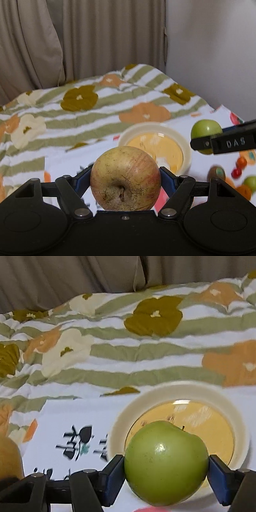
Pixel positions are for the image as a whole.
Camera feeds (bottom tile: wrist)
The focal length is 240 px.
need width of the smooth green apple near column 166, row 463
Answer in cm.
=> Around 4.8 centimetres
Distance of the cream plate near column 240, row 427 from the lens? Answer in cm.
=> Around 32.4 centimetres
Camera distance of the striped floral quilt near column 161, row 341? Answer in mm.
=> Around 872 millimetres
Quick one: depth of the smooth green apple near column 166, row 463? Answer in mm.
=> Around 120 millimetres
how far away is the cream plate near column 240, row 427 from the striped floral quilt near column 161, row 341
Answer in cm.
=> Around 62.3 centimetres
